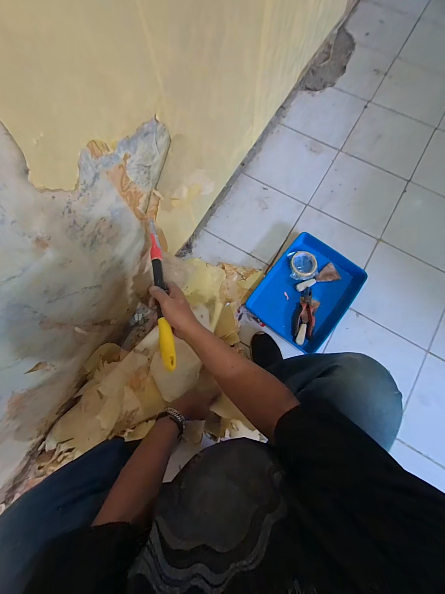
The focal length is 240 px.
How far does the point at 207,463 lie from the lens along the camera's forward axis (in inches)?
15.71

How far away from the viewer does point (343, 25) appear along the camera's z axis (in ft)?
4.084

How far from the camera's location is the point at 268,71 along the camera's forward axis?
788mm

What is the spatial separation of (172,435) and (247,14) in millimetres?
923

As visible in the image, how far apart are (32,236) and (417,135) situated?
1.467 meters

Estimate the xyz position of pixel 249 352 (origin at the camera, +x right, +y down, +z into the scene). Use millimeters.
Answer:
(92, 187, 825)

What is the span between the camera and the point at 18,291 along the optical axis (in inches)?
15.30

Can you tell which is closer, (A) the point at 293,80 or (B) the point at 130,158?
(B) the point at 130,158

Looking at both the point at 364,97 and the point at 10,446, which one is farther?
the point at 364,97

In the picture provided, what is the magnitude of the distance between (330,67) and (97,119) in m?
1.347

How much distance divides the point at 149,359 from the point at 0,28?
616 mm

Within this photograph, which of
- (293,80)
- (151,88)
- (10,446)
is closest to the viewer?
(151,88)

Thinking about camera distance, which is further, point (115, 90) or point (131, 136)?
point (131, 136)

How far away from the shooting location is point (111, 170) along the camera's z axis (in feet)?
1.394

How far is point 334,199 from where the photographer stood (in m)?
1.002

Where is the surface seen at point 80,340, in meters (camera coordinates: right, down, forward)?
(-0.380, 0.117, 0.647)

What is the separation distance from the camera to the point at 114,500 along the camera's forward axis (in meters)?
0.356

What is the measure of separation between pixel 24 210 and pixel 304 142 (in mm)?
1104

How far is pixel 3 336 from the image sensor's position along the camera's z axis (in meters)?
0.409

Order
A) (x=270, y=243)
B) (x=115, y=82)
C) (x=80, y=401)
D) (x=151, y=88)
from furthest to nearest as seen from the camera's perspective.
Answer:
(x=270, y=243) → (x=80, y=401) → (x=151, y=88) → (x=115, y=82)

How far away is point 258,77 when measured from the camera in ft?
2.436

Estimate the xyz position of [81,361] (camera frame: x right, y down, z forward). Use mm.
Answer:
(-418, 190, 716)

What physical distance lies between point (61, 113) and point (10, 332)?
1.159ft
